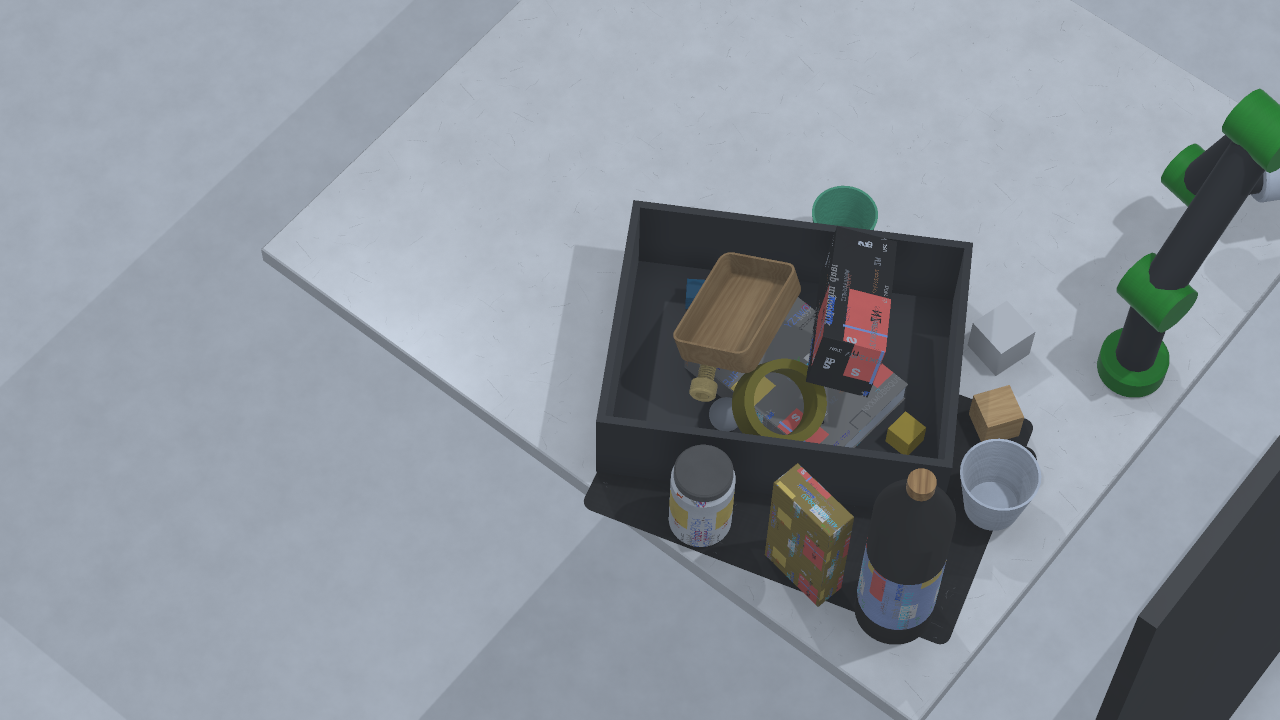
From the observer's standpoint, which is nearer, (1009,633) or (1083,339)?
(1083,339)

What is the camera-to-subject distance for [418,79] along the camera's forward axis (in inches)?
178.50

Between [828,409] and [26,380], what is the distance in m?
1.598

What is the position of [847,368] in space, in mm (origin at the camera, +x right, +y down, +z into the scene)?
(233, 10, 3051)

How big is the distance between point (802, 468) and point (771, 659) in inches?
43.90

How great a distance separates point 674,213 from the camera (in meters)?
3.188

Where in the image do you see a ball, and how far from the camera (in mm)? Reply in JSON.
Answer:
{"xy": [722, 415], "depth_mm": 3142}

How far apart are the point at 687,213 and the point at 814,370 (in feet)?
0.860

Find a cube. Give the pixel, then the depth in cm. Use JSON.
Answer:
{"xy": [996, 414], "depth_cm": 314.1}

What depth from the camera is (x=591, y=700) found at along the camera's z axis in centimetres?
398.0

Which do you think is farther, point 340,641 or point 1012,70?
point 340,641

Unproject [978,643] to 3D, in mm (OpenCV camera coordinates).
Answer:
(379, 317, 3045)

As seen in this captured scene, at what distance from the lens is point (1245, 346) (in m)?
4.298

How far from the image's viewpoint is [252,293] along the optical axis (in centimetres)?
432.0

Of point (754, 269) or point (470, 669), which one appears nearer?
point (754, 269)

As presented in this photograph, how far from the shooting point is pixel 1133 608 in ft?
13.343

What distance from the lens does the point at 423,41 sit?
4573 millimetres

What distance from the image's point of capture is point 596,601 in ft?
13.318

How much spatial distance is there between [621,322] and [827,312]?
9.50 inches
